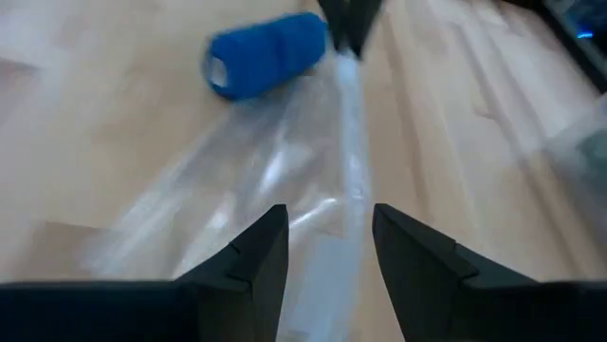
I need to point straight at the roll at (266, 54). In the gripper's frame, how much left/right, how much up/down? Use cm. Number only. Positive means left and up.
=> 3.6, 5.5
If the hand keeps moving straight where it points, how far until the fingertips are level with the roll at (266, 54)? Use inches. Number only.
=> 5.0
